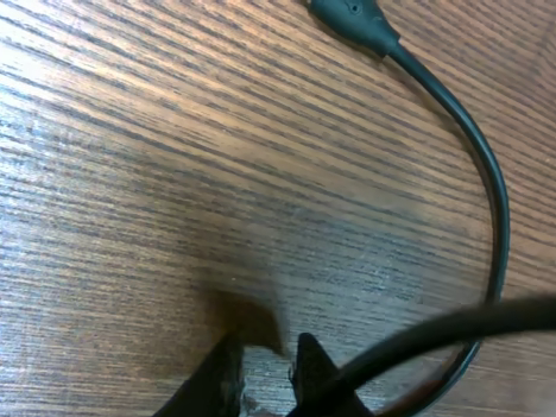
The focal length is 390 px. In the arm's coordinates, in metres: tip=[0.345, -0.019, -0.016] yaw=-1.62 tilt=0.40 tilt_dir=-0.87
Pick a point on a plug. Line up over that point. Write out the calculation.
Plug: pixel (353, 18)
Going straight down, the gripper lands at: (262, 340)
Offset right in the image: about 0.021 m
Offset up in the image: about 0.079 m
Image right, in the arm's axes = (cos(yaw), sin(yaw)) = (cos(-1.62), sin(-1.62)) = (-0.049, -0.999)
Image up, in the arm's axes = (-sin(yaw), cos(yaw)) = (0.999, -0.049)
Move = offset right * image right + offset up * image up = 0.021 * (-0.049, -0.999) + 0.079 * (0.999, -0.049) = (0.078, -0.025) m
New position = tip + move = (0.345, -0.019) + (0.078, -0.025) = (0.423, -0.044) m
Distance to move = sqrt(0.078^2 + (-0.025)^2) = 0.082 m
Lined up before moving (within 0.02 m)? 0.082 >= 0.02, so no
